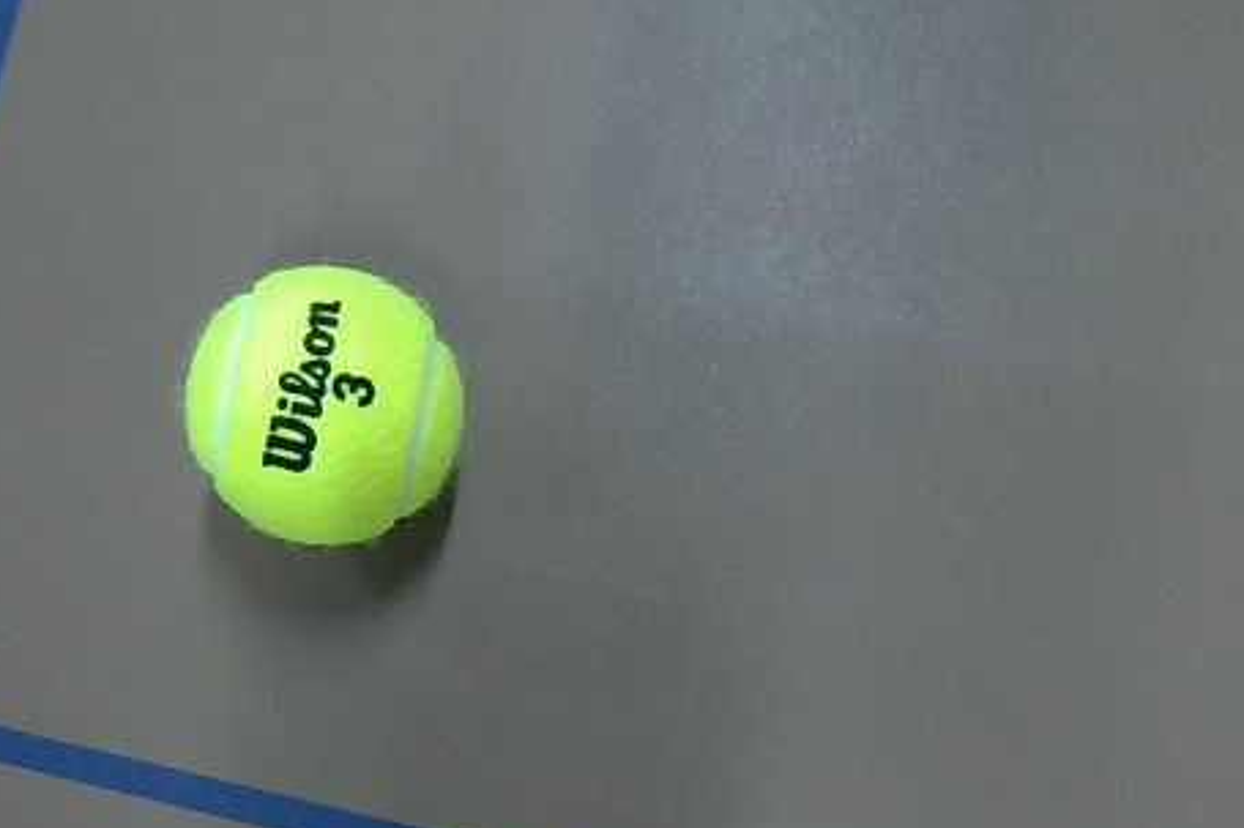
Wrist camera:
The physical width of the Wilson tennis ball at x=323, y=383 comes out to 2.5 inches.
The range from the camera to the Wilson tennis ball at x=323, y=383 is 11.4 inches.
